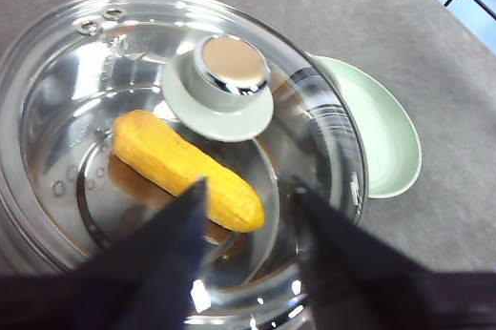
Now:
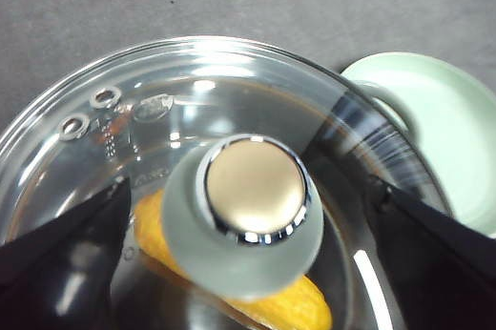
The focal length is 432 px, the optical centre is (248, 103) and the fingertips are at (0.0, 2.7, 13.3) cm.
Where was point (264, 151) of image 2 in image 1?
[239, 46]
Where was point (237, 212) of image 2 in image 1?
[220, 73]
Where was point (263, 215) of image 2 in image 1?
[237, 78]
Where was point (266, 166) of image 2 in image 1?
[240, 54]
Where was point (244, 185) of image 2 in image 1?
[226, 61]
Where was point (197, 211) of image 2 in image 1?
[195, 72]
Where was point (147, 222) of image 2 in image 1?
[126, 128]
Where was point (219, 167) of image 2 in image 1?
[211, 47]
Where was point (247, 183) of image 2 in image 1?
[228, 60]
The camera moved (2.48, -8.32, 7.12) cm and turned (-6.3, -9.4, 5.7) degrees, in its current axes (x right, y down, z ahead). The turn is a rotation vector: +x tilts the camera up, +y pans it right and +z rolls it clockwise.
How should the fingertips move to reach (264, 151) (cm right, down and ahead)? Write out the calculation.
Same point in image 1: (239, 46)
Lens distortion: small
Corrected for the turn = (239, 46) rotated by (6.3, 9.4, -5.7) degrees = (303, -6)
Parallax in y = -6 - 151 = -157 px
Pixels from centre = -6 - 103 = -109 px
Depth = (focal length * move down - pixels from centre * move ahead) / parallax = (432 * (-8.32) - (-109) * 7.12) / (-157) = (-3594.24 - (-776.08)) / (-157) = -2818.16 / (-157) = 18.0 cm
Right of the camera = (x - centre x) * depth / focal length = (264 - 248) * 18.0 / 432 = 0.7 cm
Down from the camera = (y - centre y) * depth / focal length = (151 - 103) * 18.0 / 432 = 2.0 cm
From the fingertips = (right, down, depth) - fingertips = (0.7, 2.0, 18.0) - (0.0, 2.7, 13.3) = (0.7, -0.7, 4.7) cm
Between the fingers? no
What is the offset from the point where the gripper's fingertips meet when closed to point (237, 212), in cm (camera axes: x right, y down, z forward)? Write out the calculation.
Same point in image 1: (220, 73)
Lens distortion: small
Corrected for the turn = (220, 73) rotated by (6.3, 9.4, -5.7) degrees = (286, 24)
Parallax in y = 24 - 212 = -188 px
Pixels from centre = 24 - 103 = -79 px
Depth = (focal length * move down - pixels from centre * move ahead) / parallax = (432 * (-8.32) - (-79) * 7.12) / (-188) = (-3594.24 - (-562.48)) / (-188) = -3031.76 / (-188) = 16.1 cm
Right of the camera = (x - centre x) * depth / focal length = (237 - 248) * 16.1 / 432 = -0.4 cm
Down from the camera = (y - centre y) * depth / focal length = (212 - 103) * 16.1 / 432 = 4.1 cm
From the fingertips = (right, down, depth) - fingertips = (-0.4, 4.1, 16.1) - (0.0, 2.7, 13.3) = (-0.4, 1.4, 2.8) cm
Between the fingers? no
